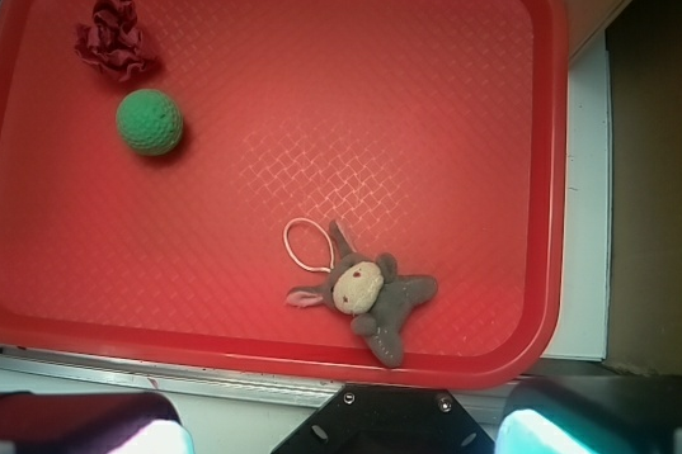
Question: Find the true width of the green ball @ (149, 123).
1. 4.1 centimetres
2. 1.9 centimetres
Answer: 1.

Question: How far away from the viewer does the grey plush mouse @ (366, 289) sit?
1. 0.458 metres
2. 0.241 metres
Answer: 2.

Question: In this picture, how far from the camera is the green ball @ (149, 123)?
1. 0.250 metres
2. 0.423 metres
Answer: 1.

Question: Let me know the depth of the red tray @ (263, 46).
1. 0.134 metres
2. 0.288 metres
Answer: 2.

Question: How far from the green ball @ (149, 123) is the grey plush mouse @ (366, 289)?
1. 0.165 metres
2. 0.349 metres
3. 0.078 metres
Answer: 1.

